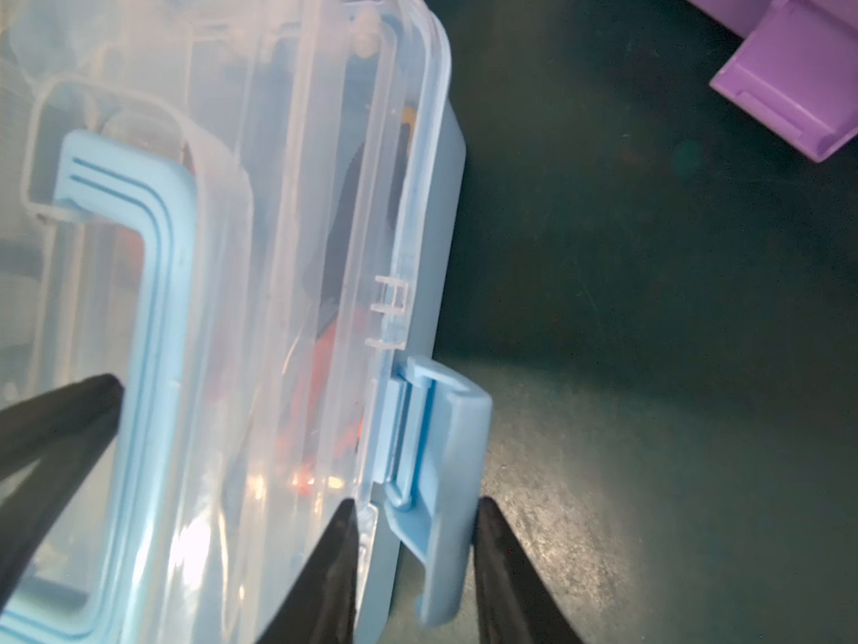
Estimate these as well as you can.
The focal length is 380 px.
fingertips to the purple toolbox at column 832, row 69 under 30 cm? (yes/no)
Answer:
Yes.
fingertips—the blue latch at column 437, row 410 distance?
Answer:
Estimated at 2.8 cm.
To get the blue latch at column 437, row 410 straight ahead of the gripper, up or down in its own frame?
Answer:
In the end effector's frame, the vertical direction toward the blue latch at column 437, row 410 is up.
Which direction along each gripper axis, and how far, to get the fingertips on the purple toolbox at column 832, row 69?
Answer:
Move the gripper 15.3 cm to the right, 10.0 cm up and 9.5 cm forward.
